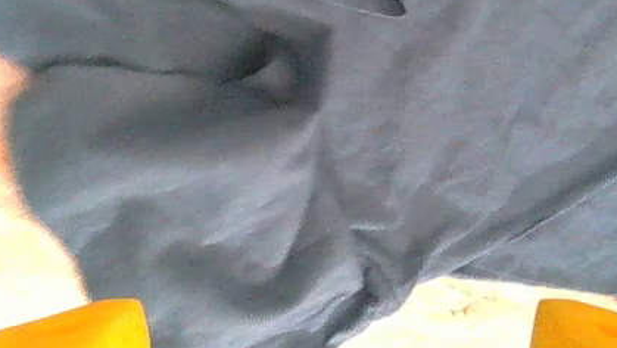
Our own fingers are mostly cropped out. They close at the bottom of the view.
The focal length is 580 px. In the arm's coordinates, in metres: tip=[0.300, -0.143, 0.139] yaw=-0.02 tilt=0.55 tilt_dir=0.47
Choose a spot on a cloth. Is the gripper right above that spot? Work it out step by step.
Cloth: pixel (373, 28)
Spot straight below the gripper: (170, 157)
Error right in the picture ≈ 0.082 m
Error up in the picture ≈ 0.042 m
Picture right, in the arm's axes = (cos(yaw), sin(yaw)) = (cos(-0.02), sin(-0.02)) = (1.000, -0.020)
Picture up, in the arm's axes = (-sin(yaw), cos(yaw)) = (0.020, 1.000)
Move = error right * picture right + error up * picture up = 0.082 * (1.000, -0.020) + 0.042 * (0.020, 1.000) = (0.083, 0.040) m
Target = tip + move = (0.300, -0.143) + (0.083, 0.040) = (0.383, -0.103) m
Distance to move = sqrt(0.083^2 + 0.040^2) = 0.092 m
Lined up (within 0.02 m)? 0.092 >= 0.02, so no
